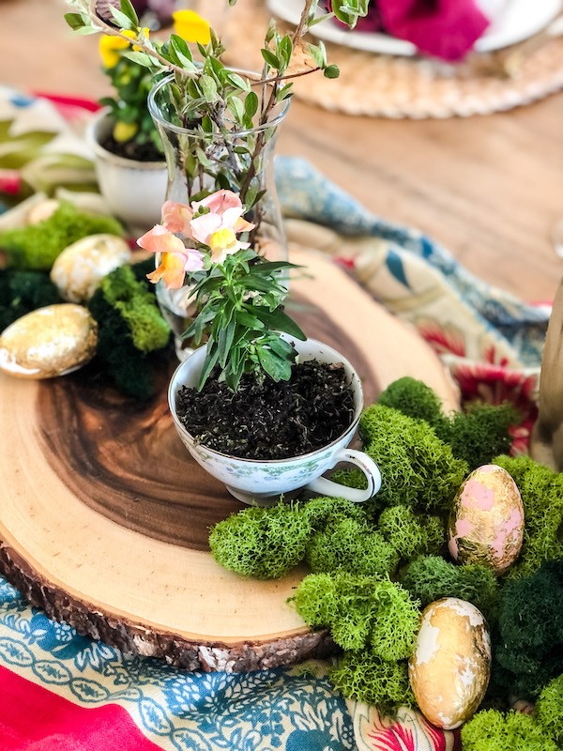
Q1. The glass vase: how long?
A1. About 15.5 cm.

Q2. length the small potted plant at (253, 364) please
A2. It comes to about 16.0 cm.

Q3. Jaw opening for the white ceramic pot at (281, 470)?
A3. I'd estimate 8.7 cm.

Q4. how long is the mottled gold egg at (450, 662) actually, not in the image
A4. I'd guess 6.3 cm.

